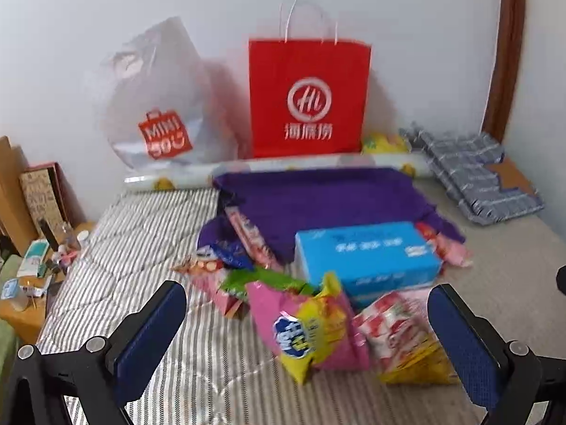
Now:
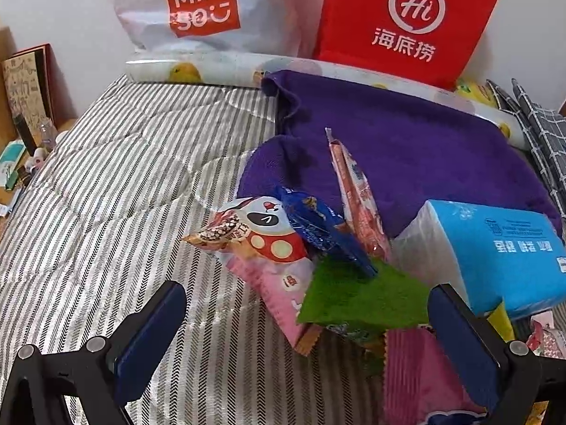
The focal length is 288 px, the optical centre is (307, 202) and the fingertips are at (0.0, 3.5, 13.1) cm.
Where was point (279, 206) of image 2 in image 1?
[210, 248]
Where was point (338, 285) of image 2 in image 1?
[235, 277]
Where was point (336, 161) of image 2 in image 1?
[235, 221]
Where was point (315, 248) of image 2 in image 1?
[225, 263]
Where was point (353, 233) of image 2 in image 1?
[248, 256]
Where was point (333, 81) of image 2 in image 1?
[257, 173]
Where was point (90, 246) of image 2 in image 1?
[121, 287]
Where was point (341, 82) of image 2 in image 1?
[263, 172]
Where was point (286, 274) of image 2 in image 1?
[217, 279]
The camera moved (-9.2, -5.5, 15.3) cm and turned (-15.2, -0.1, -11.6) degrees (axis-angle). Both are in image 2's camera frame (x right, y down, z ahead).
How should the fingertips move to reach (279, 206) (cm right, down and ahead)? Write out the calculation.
Match in image 1: (210, 248)
Lens distortion: too large to triangulate
Depth ≈ 15.4 cm
Right of the camera = (x - centre x) * depth / focal length = (279 - 307) * 15.4 / 288 = -1.5 cm
Down from the camera = (y - centre y) * depth / focal length = (206 - 202) * 15.4 / 288 = 0.2 cm
Offset = (right, down, depth) - fingertips = (-1.5, 0.2, 15.4) - (0.0, 3.5, 13.1) = (-1.5, -3.3, 2.3) cm
Between the fingers? no
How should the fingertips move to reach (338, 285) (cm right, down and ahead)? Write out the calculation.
Match in image 1: (235, 277)
Lens distortion: too large to triangulate
Depth ≈ 13.3 cm
Right of the camera ≈ 1.5 cm
Down from the camera ≈ 4.0 cm
Offset = (right, down, depth) - fingertips = (1.5, 4.0, 13.3) - (0.0, 3.5, 13.1) = (1.5, 0.5, 0.2) cm
Between the fingers? yes
